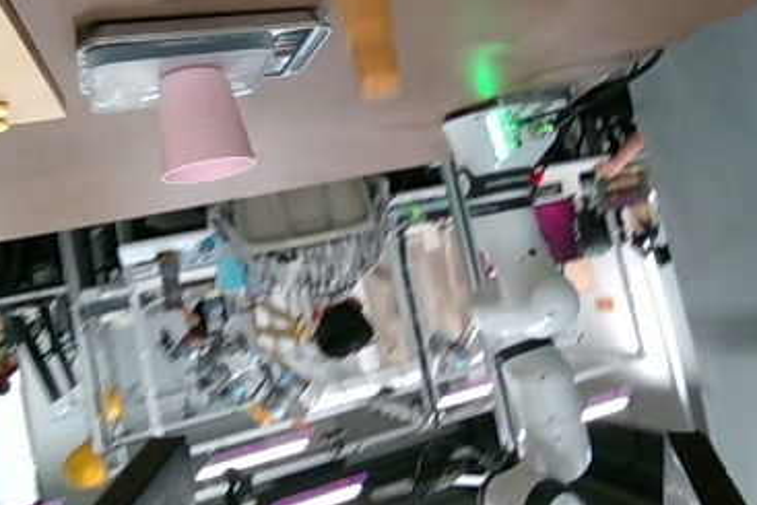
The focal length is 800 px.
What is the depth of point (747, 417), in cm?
209.2
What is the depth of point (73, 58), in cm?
68.1
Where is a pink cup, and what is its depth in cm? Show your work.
Pixel: (205, 139)
Opposite edges: (204, 66), (208, 179)
Apparent size = sqrt((208 - 204)^2 + (179 - 66)^2) = 113 px
True size ≈ 9.4 cm
Distance from the camera = focal length * true size / apparent size = 800 * 9.4 / 113 = 66.5 cm
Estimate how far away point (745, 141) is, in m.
1.92
